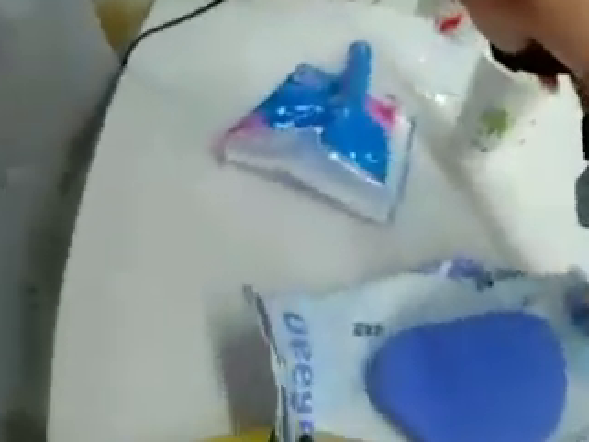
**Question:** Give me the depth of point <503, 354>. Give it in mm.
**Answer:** 153 millimeters

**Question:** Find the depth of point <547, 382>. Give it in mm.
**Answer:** 144 millimeters

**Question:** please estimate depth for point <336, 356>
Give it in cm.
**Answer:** 14.3 centimeters

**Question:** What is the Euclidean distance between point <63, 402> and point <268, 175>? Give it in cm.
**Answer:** 15.7 centimeters

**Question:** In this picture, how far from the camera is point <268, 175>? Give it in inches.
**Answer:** 8.6 inches

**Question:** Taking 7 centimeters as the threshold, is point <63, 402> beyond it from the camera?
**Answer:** Yes

